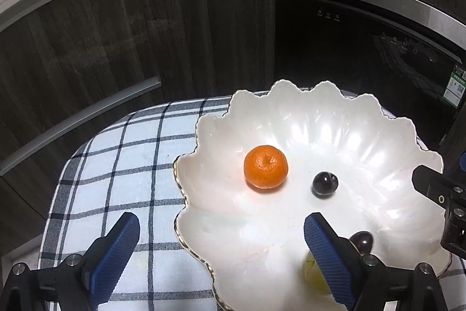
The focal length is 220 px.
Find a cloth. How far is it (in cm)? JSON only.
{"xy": [124, 168], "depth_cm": 27.9}
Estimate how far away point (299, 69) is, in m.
0.647
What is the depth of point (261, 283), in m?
0.158
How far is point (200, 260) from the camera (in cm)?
14.0
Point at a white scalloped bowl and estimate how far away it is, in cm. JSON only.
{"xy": [378, 139], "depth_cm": 23.0}
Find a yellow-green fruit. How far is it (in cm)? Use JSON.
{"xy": [314, 274], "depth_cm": 14.3}
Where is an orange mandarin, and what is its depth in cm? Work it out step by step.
Position in the image: (266, 167)
Edge pixels: (266, 145), (266, 191)
Span in the image = 191 − 145 = 46 px
Actual span ≈ 4.8 cm
Depth = focal length × actual span / span in the image = 220 × 4.8 / 46 = 23.0 cm
